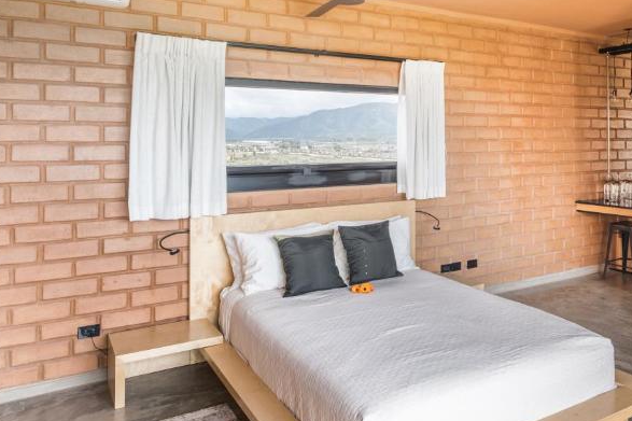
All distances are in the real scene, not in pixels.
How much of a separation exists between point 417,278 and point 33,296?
2524 mm

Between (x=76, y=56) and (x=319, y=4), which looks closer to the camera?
(x=76, y=56)

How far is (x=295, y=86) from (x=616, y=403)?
3179mm

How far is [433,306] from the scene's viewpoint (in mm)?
3300

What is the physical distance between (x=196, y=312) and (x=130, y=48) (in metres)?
1.83

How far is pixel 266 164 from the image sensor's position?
14.4 feet

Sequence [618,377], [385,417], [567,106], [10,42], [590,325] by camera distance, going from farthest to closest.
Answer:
[567,106], [590,325], [10,42], [618,377], [385,417]

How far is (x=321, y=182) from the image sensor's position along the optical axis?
461 centimetres

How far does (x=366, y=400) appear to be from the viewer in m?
2.16

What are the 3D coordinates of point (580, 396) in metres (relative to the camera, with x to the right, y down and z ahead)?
(1.30, 0.91, 2.51)

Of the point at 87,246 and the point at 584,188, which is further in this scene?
the point at 584,188

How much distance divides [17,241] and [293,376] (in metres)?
2.08

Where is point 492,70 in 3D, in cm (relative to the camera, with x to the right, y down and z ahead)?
(176, -139, 539)

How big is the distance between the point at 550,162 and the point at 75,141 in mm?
4579

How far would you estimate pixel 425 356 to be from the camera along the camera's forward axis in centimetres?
251

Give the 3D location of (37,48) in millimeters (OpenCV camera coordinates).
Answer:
(-1657, -967, 3715)

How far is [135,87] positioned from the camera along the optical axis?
3.87 m

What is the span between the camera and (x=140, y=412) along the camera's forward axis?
11.1 feet

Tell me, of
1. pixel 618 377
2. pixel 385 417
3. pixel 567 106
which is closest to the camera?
pixel 385 417

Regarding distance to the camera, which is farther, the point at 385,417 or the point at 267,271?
the point at 267,271

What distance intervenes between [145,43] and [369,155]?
1923 mm

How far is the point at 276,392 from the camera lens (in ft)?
9.35

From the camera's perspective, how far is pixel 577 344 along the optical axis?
2.58 meters
